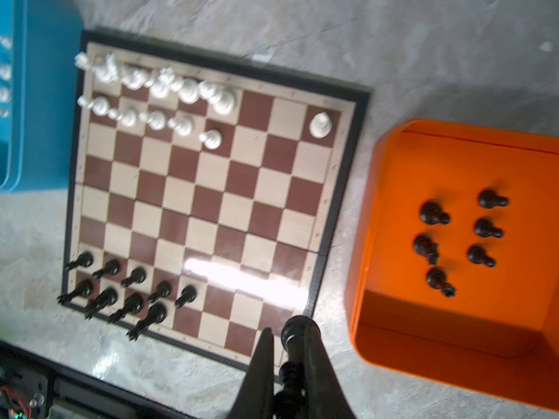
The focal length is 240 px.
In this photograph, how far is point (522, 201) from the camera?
0.20 meters

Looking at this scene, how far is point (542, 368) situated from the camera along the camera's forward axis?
201 millimetres

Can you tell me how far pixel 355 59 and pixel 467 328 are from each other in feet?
0.86

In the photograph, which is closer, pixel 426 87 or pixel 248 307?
pixel 426 87

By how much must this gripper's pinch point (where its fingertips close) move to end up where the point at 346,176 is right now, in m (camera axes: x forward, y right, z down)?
(0.120, 0.059, -0.078)

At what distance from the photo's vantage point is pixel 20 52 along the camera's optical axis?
211 mm

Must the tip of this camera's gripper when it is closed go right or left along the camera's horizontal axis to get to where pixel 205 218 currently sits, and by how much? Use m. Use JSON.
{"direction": "left", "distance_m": 0.077}

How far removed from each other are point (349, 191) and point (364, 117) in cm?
6.5

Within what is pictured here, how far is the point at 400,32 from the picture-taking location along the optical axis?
0.20m

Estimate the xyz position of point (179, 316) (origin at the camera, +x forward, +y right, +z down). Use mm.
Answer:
(264, -109, 109)

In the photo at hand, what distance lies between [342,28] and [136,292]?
32.8cm

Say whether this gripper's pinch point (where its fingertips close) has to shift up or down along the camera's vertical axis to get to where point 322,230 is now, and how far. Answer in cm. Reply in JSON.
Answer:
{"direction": "up", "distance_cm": 3.1}

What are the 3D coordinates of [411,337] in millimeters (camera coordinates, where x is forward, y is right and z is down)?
(233, 132, 120)

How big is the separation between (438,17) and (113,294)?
0.41 m

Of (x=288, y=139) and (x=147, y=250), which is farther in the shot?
(x=147, y=250)

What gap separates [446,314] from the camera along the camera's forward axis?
22.6cm

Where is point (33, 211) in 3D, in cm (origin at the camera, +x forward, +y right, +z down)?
(29.9, -29.7, 0.2)

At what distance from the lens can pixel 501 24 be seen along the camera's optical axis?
18.9 cm

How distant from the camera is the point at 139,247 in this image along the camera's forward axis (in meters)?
0.26

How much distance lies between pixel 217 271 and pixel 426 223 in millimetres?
207

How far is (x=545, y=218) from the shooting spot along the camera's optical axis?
0.654 feet

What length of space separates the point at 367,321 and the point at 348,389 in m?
0.08

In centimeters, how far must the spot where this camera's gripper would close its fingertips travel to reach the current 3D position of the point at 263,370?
2.7

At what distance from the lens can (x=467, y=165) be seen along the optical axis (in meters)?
0.20
